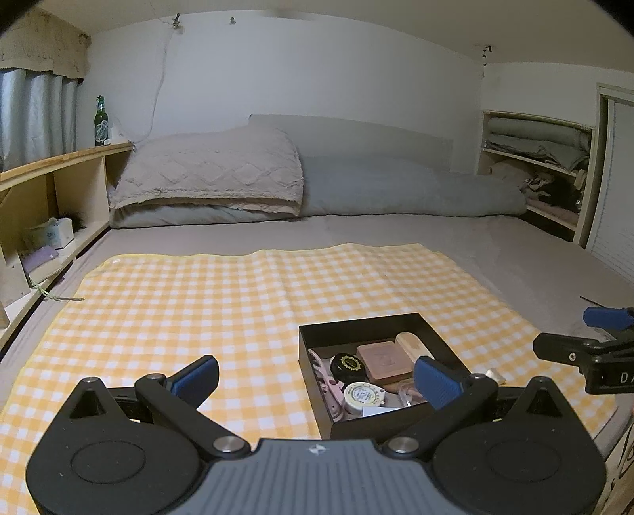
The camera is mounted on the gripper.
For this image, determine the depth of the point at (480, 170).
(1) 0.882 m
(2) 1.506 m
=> 2
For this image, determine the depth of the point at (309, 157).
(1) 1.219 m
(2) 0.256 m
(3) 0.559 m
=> 1
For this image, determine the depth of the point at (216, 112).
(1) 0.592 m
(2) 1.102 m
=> 2
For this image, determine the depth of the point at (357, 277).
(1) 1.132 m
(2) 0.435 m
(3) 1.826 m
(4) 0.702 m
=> 4
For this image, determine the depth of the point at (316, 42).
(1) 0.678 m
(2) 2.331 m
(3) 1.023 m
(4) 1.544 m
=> 3
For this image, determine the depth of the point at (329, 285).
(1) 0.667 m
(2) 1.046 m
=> 1
